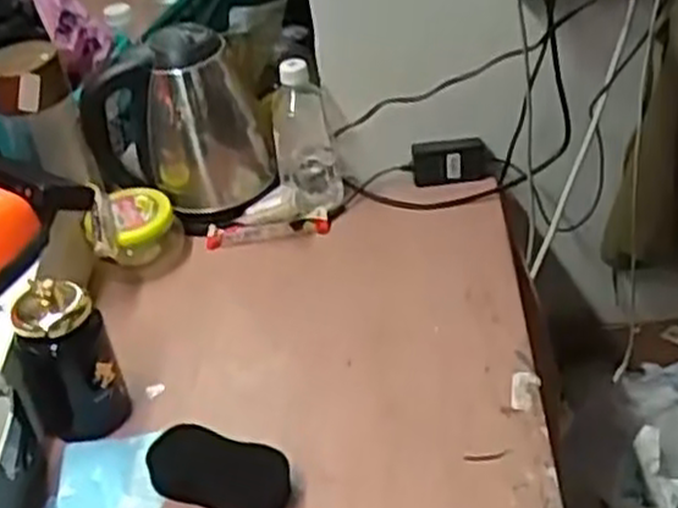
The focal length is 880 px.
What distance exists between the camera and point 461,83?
96.6 cm

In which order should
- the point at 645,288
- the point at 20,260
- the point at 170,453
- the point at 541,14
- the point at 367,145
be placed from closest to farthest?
the point at 170,453
the point at 20,260
the point at 541,14
the point at 367,145
the point at 645,288

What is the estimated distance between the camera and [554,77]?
971 millimetres

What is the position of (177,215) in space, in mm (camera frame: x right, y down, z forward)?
(-186, -44, 1011)

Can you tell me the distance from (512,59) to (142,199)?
0.436 metres

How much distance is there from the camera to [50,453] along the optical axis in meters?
0.796

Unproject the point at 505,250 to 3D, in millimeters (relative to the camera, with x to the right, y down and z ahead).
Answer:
(178, -3, 948)

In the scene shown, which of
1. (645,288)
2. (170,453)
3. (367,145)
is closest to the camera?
(170,453)

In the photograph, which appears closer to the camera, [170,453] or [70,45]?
[170,453]

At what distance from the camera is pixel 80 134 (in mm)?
970

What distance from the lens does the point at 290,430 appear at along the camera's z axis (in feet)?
2.656

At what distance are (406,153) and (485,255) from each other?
0.185 metres

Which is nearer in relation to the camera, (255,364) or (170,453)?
(170,453)

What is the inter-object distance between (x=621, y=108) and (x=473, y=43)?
0.191m

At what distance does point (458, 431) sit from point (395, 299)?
18.7 centimetres

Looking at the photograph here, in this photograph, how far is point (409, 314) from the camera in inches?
35.41

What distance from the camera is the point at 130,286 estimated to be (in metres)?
0.963

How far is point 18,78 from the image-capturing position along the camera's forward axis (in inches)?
35.57

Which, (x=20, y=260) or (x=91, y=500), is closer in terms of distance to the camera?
(x=91, y=500)

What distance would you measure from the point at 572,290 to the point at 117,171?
58.9 cm

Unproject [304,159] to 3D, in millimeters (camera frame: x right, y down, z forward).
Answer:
(-41, -113, 1053)

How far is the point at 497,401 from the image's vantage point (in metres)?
0.802

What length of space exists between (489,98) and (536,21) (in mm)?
95
